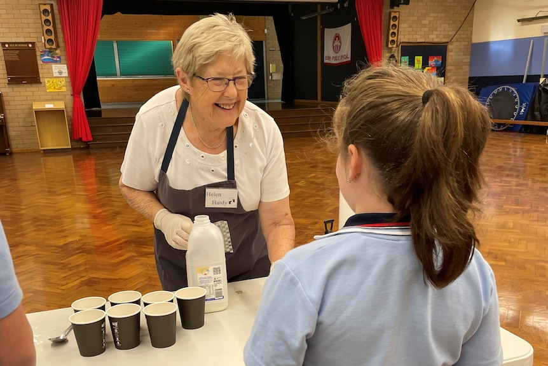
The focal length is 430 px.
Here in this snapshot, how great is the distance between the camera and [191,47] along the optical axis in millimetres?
1360

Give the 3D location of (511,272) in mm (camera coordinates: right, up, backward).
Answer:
(1748, -655, -3146)

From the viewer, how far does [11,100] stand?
8.82 metres

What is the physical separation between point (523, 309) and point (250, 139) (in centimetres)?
219

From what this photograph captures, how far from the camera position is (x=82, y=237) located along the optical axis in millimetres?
3963

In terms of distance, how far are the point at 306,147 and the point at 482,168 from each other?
26.1ft

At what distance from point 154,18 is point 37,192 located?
32.1 feet

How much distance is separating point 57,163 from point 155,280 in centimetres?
549

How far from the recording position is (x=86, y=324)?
1017mm

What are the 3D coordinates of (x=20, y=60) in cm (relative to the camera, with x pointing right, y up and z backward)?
(-514, 247, -865)

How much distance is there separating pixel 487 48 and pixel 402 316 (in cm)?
1232

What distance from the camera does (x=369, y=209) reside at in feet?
2.37

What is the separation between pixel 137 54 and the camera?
46.3ft

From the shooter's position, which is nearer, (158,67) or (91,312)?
(91,312)

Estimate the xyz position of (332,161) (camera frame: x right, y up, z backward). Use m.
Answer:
(1.00, 0.37, -7.29)

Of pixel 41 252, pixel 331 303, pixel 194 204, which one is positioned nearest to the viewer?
pixel 331 303

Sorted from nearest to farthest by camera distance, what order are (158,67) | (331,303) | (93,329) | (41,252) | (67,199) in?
1. (331,303)
2. (93,329)
3. (41,252)
4. (67,199)
5. (158,67)

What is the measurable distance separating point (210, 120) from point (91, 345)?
30.3 inches

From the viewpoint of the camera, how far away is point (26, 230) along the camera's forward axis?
4145 millimetres

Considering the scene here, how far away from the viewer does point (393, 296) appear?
0.66m

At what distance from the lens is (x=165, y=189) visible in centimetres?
154

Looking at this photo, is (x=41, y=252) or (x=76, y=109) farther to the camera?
(x=76, y=109)

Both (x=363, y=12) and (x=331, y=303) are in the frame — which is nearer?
(x=331, y=303)
